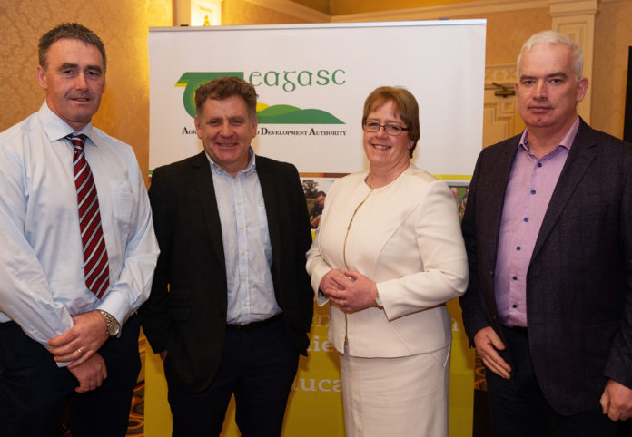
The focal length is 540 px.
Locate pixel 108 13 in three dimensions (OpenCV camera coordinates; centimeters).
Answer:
(-160, -158, 417)

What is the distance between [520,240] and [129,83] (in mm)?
3598

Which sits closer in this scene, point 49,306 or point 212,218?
point 49,306

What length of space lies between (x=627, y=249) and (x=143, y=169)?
398 cm

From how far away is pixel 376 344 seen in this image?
6.31 ft

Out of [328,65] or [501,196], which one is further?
[328,65]

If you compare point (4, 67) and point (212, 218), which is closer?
point (212, 218)

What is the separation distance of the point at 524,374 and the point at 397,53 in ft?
6.11

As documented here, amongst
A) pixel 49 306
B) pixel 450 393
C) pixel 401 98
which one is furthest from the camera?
pixel 450 393

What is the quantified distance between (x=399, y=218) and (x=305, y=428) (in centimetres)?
184

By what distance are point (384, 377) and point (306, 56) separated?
193cm

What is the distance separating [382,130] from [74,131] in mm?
1069

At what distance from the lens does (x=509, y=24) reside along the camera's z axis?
20.4 ft

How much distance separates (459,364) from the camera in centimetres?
307

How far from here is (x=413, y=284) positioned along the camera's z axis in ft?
5.99

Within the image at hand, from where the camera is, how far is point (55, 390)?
174 centimetres

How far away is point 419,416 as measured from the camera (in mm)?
1900

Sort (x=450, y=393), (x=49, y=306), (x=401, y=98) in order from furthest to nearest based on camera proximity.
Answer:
(x=450, y=393) → (x=401, y=98) → (x=49, y=306)

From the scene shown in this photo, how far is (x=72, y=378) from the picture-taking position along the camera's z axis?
5.84 feet

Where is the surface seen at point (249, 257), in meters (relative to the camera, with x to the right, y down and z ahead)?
(-0.26, 0.15, 2.09)

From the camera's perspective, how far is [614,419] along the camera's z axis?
1.73 meters

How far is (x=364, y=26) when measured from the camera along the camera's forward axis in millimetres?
3010

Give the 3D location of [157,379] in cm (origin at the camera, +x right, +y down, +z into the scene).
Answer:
(-92, 94, 315)
